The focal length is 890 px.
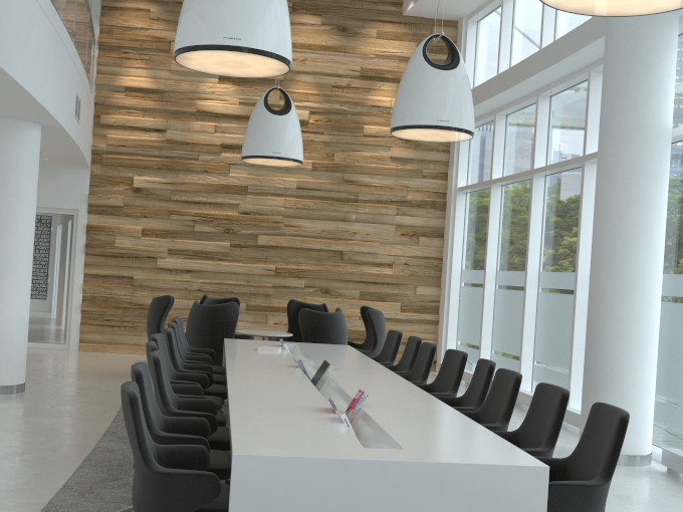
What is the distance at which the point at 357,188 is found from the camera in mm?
15445

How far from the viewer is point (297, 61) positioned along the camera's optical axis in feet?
50.5

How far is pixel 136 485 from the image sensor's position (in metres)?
4.23

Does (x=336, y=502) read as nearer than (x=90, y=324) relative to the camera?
Yes

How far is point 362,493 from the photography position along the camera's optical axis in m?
4.10

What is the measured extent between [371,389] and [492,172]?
25.6 feet

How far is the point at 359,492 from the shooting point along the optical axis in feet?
13.4

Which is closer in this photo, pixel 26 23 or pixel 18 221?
pixel 26 23

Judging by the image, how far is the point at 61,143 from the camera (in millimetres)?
11888

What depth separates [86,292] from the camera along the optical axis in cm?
1499

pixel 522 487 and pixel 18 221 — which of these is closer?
pixel 522 487

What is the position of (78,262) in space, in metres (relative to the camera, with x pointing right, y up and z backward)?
(-4.45, -0.11, -15.01)

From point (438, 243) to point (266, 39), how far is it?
9652 mm

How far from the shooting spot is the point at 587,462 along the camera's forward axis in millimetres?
4818

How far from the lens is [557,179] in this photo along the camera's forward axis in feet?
39.0

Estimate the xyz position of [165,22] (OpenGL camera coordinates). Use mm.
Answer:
(-3000, 3971, -15182)

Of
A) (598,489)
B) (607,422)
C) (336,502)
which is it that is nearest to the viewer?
(336,502)

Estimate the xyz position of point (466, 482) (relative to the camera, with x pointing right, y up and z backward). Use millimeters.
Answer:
(586, -1062, -4167)

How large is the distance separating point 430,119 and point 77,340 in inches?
338

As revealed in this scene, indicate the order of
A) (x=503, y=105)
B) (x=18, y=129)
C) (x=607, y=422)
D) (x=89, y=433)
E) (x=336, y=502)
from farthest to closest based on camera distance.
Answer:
(x=503, y=105), (x=18, y=129), (x=89, y=433), (x=607, y=422), (x=336, y=502)

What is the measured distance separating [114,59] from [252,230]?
3714 mm

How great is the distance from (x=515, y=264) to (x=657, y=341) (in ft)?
15.8

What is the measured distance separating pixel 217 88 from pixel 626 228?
29.1ft
